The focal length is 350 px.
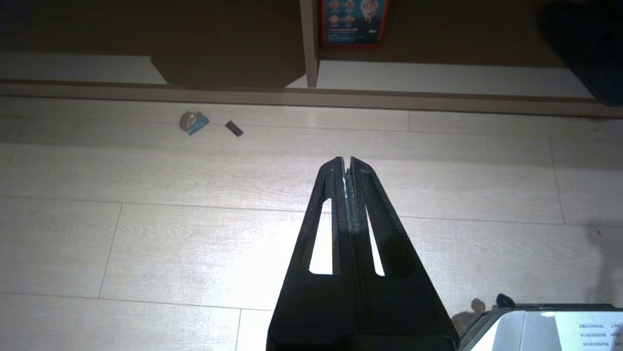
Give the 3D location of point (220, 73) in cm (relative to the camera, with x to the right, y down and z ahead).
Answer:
(-19.9, -22.2, 77.8)

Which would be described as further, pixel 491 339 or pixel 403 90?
pixel 403 90

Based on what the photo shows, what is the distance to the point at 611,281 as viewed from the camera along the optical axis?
2.172 ft

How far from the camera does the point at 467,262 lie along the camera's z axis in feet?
2.249

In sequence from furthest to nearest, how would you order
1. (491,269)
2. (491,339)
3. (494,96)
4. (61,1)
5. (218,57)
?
(61,1)
(218,57)
(494,96)
(491,269)
(491,339)

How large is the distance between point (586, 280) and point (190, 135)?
87.4 centimetres

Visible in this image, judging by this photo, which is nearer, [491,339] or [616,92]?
[491,339]

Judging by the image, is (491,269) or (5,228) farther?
(5,228)

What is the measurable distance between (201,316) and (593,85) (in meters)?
0.915

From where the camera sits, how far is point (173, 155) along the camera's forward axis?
0.794 metres

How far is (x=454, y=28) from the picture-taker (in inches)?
31.05

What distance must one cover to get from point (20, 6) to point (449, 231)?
1.121m

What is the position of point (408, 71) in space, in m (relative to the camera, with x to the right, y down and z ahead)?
(0.207, -0.224, 0.757)

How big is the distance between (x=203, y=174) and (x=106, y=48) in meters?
0.369

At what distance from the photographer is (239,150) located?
79.2 centimetres

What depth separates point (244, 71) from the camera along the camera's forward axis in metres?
0.777

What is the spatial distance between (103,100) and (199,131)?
25.9 centimetres

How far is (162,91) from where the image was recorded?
795 mm

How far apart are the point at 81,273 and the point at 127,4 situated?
62.4 centimetres

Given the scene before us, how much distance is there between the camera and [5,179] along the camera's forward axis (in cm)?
79.2

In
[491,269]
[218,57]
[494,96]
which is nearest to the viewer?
[491,269]

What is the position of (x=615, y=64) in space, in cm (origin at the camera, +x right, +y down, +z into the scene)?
(62.5, -22.7, 71.7)

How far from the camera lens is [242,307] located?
67.0 centimetres
